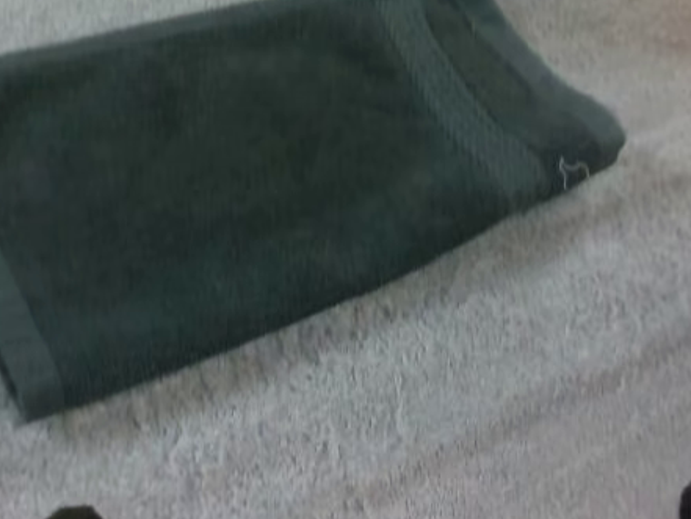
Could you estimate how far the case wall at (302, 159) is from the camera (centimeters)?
not in this picture
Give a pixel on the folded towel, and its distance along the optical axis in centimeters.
(251, 168), 32.7 centimetres
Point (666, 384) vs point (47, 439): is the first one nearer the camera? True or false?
false
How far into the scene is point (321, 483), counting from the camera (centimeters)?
30.0 centimetres
